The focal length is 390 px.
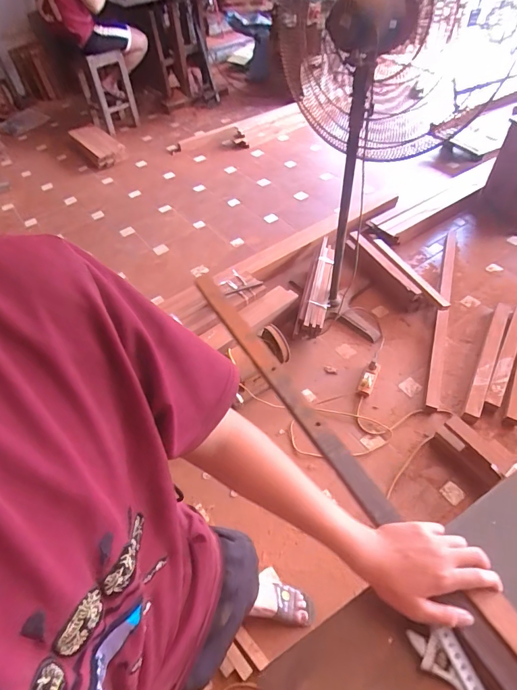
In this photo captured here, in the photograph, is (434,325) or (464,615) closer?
(464,615)

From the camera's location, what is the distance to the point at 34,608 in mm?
200

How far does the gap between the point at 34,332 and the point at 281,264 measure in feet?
6.428

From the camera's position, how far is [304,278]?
210.4 cm

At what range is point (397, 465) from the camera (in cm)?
143.2

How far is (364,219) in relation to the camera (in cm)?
229.6

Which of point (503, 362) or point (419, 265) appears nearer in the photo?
point (503, 362)

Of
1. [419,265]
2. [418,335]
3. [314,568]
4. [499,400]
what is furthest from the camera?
[419,265]

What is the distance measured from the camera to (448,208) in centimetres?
244.2

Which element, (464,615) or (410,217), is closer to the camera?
(464,615)

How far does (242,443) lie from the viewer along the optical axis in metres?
0.429

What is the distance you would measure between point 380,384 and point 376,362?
0.135m

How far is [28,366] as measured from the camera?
19.7 centimetres

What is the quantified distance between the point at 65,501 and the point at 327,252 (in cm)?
195.4

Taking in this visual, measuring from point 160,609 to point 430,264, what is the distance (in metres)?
2.172

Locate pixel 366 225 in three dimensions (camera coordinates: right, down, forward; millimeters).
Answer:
(638, -701, 2314)

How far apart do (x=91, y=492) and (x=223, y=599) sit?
1.370 ft

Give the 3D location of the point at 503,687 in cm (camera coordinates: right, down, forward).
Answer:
(25.3, 35.4, 40.6)

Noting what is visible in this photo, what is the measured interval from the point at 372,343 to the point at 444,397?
0.372 metres

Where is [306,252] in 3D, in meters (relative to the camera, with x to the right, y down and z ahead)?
(0.251, -0.478, 2.042)

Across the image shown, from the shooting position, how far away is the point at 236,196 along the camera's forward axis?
271.1 cm

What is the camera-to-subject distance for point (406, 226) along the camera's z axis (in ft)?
7.569

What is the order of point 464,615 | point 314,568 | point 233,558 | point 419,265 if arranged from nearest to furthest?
point 464,615 < point 233,558 < point 314,568 < point 419,265
